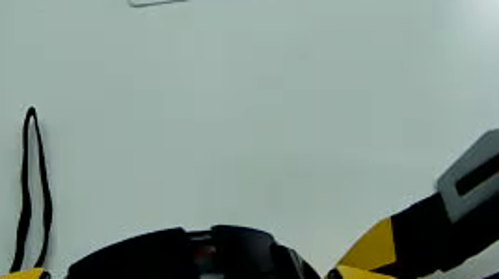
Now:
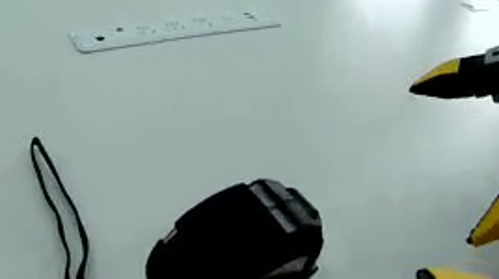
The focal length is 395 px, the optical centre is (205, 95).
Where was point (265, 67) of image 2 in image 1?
[351, 32]
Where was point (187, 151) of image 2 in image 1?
[217, 135]
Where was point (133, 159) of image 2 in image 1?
[147, 138]
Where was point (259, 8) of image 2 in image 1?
out of view
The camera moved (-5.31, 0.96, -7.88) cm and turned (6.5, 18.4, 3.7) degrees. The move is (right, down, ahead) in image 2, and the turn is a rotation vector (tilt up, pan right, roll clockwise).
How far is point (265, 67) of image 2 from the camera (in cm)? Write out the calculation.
Same point in image 1: (351, 32)
Lens distortion: too large to triangulate
Depth by eye: about 45.3 cm
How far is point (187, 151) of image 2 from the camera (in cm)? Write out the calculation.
Same point in image 1: (217, 135)
Lens distortion: small
With the camera's turn undone = (217, 135) rotated by (-6.5, -18.4, -3.7) degrees = (90, 187)
Disparity in x = 90 - 187 = -97 px
Pixels from centre = 90 - 205 = -115 px
Depth = (focal length * move right - pixels from centre * move ahead) / disparity = (395 * (-5.31) - (-115) * (-7.88)) / (-97) = (-2097.45 - 906.2) / (-97) = -3003.65 / (-97) = 31.0 cm
